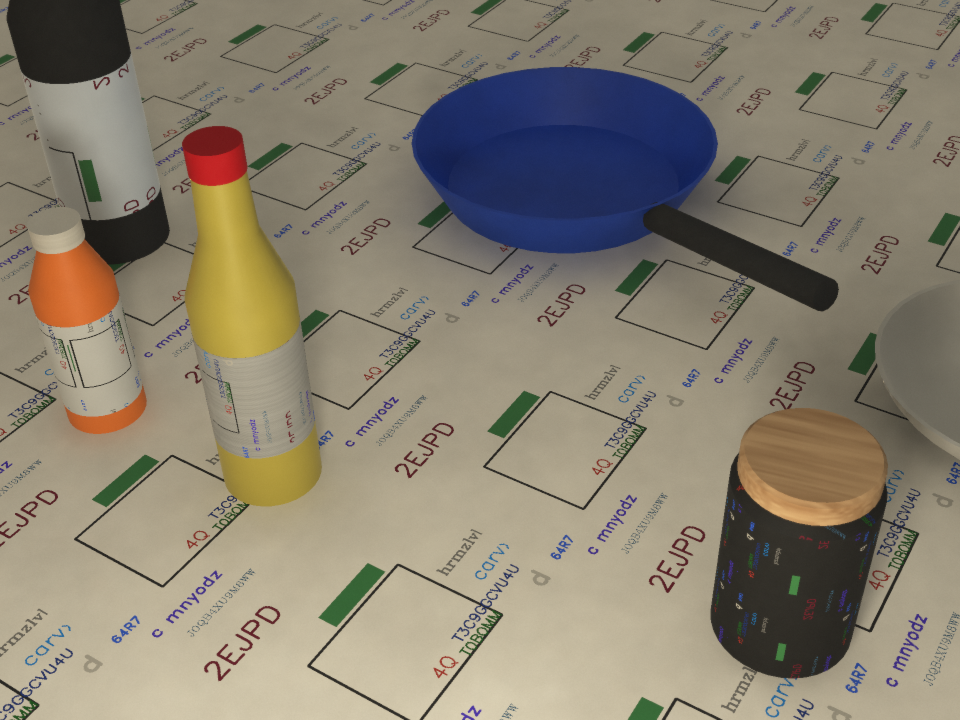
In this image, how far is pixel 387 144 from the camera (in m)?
1.08

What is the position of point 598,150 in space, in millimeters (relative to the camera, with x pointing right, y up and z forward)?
(99, 176, 1053)

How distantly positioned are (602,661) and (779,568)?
0.386 feet

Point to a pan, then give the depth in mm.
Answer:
(587,169), 1030 mm

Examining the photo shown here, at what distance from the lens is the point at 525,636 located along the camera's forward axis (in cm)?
67.2

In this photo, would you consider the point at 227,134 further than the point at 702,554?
No

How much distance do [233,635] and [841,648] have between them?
31.9cm

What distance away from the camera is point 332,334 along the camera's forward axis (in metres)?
0.88

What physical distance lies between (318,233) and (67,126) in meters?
0.20

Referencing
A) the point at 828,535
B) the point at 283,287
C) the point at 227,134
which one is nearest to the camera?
the point at 828,535

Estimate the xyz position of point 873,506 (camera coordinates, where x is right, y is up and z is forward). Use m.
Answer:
(0.181, -0.067, 0.579)

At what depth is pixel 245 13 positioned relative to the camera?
1292mm

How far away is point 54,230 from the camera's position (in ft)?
2.38

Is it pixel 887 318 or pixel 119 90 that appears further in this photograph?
pixel 119 90

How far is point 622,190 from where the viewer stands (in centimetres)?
100.4

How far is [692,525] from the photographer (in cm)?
73.1

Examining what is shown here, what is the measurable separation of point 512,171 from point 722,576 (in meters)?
0.49

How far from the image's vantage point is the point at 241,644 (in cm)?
67.3
